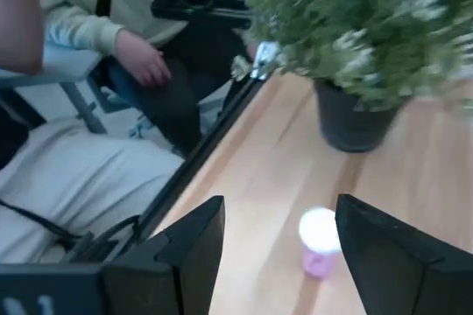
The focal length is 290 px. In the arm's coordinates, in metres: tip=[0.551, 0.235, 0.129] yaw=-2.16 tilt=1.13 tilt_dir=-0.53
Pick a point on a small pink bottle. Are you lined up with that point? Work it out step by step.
Small pink bottle: pixel (318, 241)
Where the gripper would land, going straight down: (293, 305)
Error right in the image ≈ 0.017 m
Error up in the image ≈ 0.015 m
Image right, in the arm's axes = (cos(yaw), sin(yaw)) = (cos(-2.16), sin(-2.16)) = (-0.556, -0.831)
Image up, in the arm's axes = (-sin(yaw), cos(yaw)) = (0.831, -0.556)
Move = error right * image right + error up * image up = 0.017 * (-0.556, -0.831) + 0.015 * (0.831, -0.556) = (0.003, -0.022) m
Target = tip + move = (0.551, 0.235) + (0.003, -0.022) = (0.554, 0.213) m
Length of the move = sqrt(0.003^2 + (-0.022)^2) = 0.022 m
Lined up (within 0.02 m)? 0.022 >= 0.02, so no
